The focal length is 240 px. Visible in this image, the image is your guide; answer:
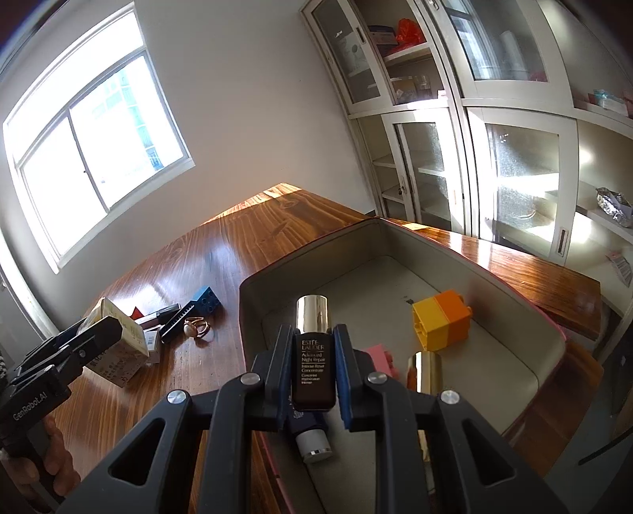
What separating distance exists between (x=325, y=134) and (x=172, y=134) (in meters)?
0.942

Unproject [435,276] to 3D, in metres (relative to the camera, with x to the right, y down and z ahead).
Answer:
(0.121, 0.007, 0.217)

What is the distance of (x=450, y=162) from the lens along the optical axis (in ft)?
2.735

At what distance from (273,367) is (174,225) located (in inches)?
57.16

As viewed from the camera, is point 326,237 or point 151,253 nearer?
point 326,237

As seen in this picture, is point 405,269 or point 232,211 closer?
point 405,269

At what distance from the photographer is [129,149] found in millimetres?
1036

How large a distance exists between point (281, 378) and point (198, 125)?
4.754ft

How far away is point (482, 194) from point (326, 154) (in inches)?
37.94

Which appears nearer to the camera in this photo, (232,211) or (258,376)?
(258,376)

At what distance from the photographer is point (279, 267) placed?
26.4 centimetres

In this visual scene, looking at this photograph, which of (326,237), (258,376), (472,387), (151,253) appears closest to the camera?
(258,376)

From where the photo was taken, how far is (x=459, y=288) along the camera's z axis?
0.188m

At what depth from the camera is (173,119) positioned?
100.5cm

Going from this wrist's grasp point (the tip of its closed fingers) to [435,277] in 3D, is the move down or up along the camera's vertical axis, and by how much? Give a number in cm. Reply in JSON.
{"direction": "up", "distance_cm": 2.9}

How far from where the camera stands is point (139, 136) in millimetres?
1031

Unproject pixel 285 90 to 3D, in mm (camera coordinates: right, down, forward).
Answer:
(-158, -1058, 1137)

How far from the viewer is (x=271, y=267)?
0.260 meters

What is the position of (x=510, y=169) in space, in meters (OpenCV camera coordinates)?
(0.705, -0.359, 0.592)

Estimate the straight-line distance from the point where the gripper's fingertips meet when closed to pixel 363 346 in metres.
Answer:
0.093

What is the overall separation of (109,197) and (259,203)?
1.211 metres

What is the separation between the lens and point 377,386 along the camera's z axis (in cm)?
7.5

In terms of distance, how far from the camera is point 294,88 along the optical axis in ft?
3.755

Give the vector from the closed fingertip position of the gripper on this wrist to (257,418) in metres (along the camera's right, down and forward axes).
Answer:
(-0.019, 0.011, -0.063)

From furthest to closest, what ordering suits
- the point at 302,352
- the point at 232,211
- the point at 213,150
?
the point at 213,150 > the point at 232,211 > the point at 302,352

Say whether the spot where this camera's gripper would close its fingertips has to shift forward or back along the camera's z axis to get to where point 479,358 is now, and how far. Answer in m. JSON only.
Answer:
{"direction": "forward", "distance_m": 0.019}

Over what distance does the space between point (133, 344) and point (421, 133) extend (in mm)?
1218
